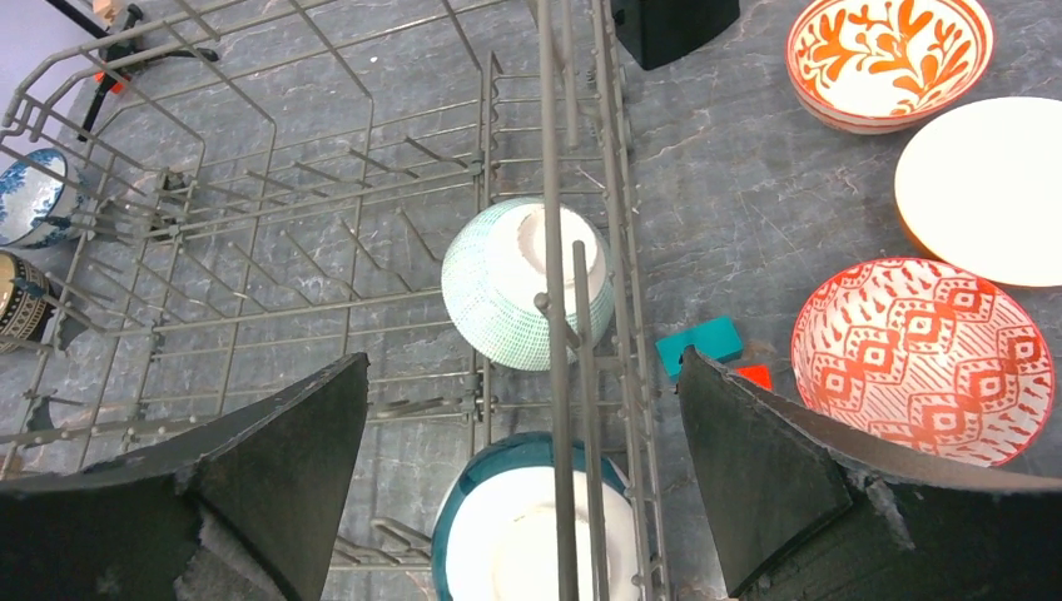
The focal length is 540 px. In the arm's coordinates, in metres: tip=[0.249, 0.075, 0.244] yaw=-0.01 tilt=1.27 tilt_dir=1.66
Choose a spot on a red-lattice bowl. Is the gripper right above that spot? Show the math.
Red-lattice bowl: pixel (923, 363)
Going straight down, the gripper lands at: (629, 450)
Offset right in the image ≈ 0.177 m
Offset up in the image ≈ 0.044 m
Image right, in the arm's axes = (cos(yaw), sin(yaw)) = (cos(-0.01), sin(-0.01)) = (1.000, -0.010)
Image up, in the arm's axes = (-sin(yaw), cos(yaw)) = (0.010, 1.000)
Move = offset right × image right + offset up × image up = 0.177 × (1.000, -0.010) + 0.044 × (0.010, 1.000) = (0.177, 0.042) m
Target = tip + move = (0.249, 0.075) + (0.177, 0.042) = (0.426, 0.117) m
Distance to move = √(0.177² + 0.042²) = 0.182 m
Lined up (within 0.02 m)? 0.182 ≥ 0.02, so no
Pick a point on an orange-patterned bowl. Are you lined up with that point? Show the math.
Orange-patterned bowl: pixel (887, 56)
Going straight down, the gripper lands at: (629, 450)
Offset right in the image ≈ 0.200 m
Offset up in the image ≈ 0.262 m
Image right, in the arm's axes = (cos(yaw), sin(yaw)) = (cos(-0.01), sin(-0.01)) = (1.000, -0.010)
Image up, in the arm's axes = (-sin(yaw), cos(yaw)) = (0.010, 1.000)
Move = offset right × image right + offset up × image up = 0.200 × (1.000, -0.010) + 0.262 × (0.010, 1.000) = (0.203, 0.260) m
Target = tip + move = (0.249, 0.075) + (0.203, 0.260) = (0.452, 0.335) m
Distance to move = √(0.203² + 0.260²) = 0.330 m
Lined up (within 0.02 m)? 0.330 ≥ 0.02, so no
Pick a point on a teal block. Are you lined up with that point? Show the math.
Teal block: pixel (713, 337)
Going straight down, the gripper lands at: (629, 450)
Offset right in the image ≈ 0.059 m
Offset up in the image ≈ 0.067 m
Image right, in the arm's axes = (cos(yaw), sin(yaw)) = (cos(-0.01), sin(-0.01)) = (1.000, -0.010)
Image up, in the arm's axes = (-sin(yaw), cos(yaw)) = (0.010, 1.000)
Move = offset right × image right + offset up × image up = 0.059 × (1.000, -0.010) + 0.067 × (0.010, 1.000) = (0.060, 0.066) m
Target = tip + move = (0.249, 0.075) + (0.060, 0.066) = (0.309, 0.141) m
Distance to move = √(0.060² + 0.066²) = 0.089 m
Lined up (within 0.02 m)? 0.089 ≥ 0.02, so no
